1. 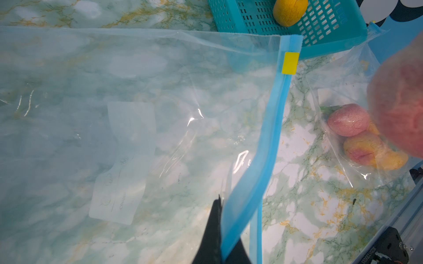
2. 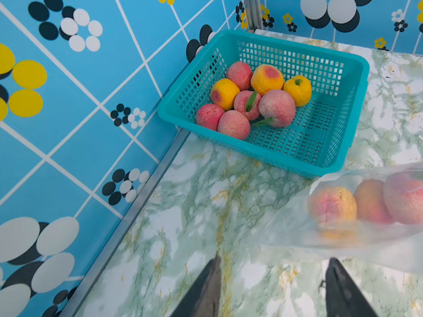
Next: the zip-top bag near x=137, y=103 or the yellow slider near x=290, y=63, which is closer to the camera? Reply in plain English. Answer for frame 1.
Measured from the camera, the closer of the zip-top bag near x=137, y=103 and the yellow slider near x=290, y=63 is the yellow slider.
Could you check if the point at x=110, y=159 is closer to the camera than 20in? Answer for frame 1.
yes
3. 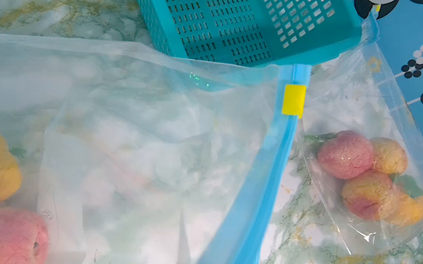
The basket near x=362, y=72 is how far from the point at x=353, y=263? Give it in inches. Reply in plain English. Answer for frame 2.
The distance of the point at x=353, y=263 from the basket near x=362, y=72 is about 12.5in.
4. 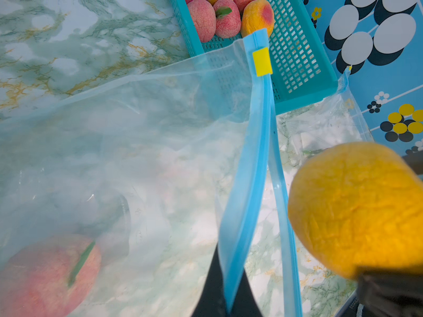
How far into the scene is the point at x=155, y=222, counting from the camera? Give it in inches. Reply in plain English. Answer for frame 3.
The scene depth at the point at x=155, y=222 is 10.9in.
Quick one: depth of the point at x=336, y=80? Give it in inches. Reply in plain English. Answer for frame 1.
The point at x=336, y=80 sits 14.8in from the camera.
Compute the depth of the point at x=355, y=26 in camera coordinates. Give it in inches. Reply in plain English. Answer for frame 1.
Looking through the camera, the point at x=355, y=26 is about 10.6in away.
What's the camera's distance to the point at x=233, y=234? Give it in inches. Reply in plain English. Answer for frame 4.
Seen from the camera, the point at x=233, y=234 lies at a depth of 3.0in.
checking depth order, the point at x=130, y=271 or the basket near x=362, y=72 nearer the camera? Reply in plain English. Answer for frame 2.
Measured from the camera, the closer of the point at x=130, y=271 and the basket near x=362, y=72 is the basket near x=362, y=72.
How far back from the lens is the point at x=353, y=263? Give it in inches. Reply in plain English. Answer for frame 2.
The image puts the point at x=353, y=263 at a depth of 13.5in.
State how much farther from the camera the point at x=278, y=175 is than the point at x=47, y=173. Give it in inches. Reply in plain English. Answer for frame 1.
Compared with the point at x=47, y=173, the point at x=278, y=175 is farther from the lens by 3.8in.
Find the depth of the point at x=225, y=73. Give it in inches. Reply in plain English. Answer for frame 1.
Measured from the camera, the point at x=225, y=73 is 11.1in away.
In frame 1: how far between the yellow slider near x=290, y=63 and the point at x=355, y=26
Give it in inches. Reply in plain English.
The real-world distance between the yellow slider near x=290, y=63 and the point at x=355, y=26 is approximately 11.3in.
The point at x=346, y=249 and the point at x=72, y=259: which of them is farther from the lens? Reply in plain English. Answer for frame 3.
Between the point at x=346, y=249 and the point at x=72, y=259, the greater distance from the camera belongs to the point at x=346, y=249.
